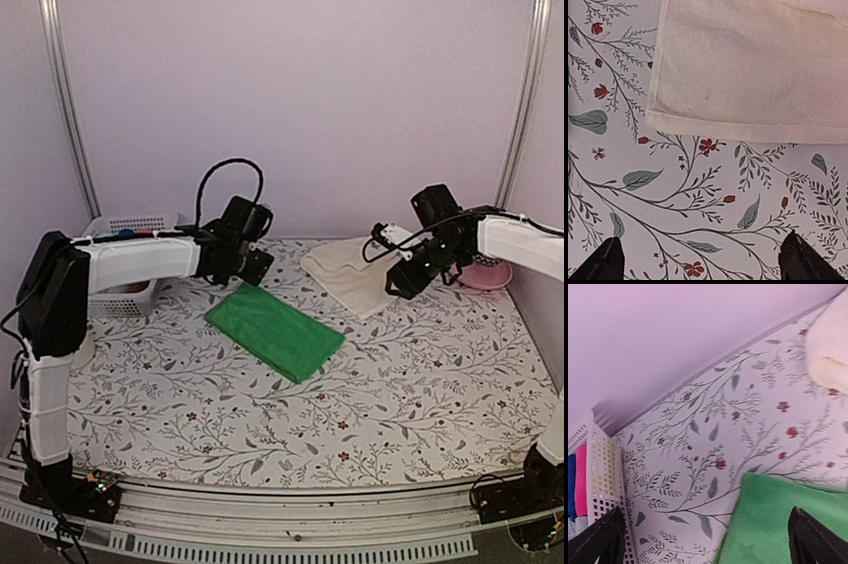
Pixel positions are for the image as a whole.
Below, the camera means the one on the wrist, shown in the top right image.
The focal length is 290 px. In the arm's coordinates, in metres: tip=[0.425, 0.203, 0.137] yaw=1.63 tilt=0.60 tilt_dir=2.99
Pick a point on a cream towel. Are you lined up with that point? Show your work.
Cream towel: at (764, 65)
Spot straight below the gripper: (679, 194)
Error right in the image ~ 0.075 m
Error up in the image ~ 0.107 m
Image right, in the arm's axes = (cos(yaw), sin(yaw)) = (cos(1.63), sin(1.63)) = (-0.059, 0.998)
Image up, in the arm's axes = (-sin(yaw), cos(yaw)) = (-0.998, -0.059)
Move = error right * image right + error up * image up = 0.075 * (-0.059, 0.998) + 0.107 * (-0.998, -0.059) = (-0.111, 0.069) m
Goal = tip + move = (0.425, 0.203) + (-0.111, 0.069) = (0.314, 0.272) m
Distance to move = sqrt((-0.111)**2 + 0.069**2) = 0.131 m
Lined up (within 0.02 m)? 0.131 >= 0.02, so no
